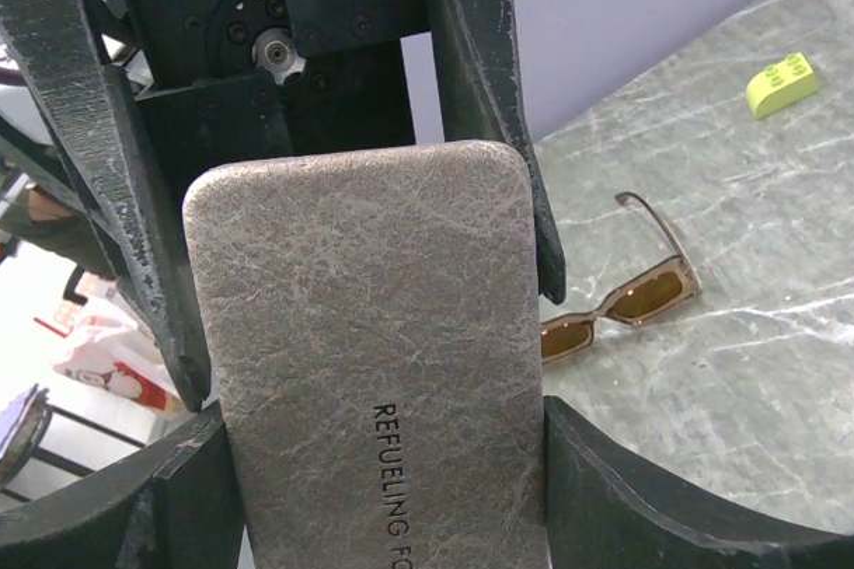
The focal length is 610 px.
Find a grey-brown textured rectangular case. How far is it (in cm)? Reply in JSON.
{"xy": [363, 248], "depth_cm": 11.3}
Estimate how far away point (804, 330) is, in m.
0.38
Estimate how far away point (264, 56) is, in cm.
17.4
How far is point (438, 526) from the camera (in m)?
0.13
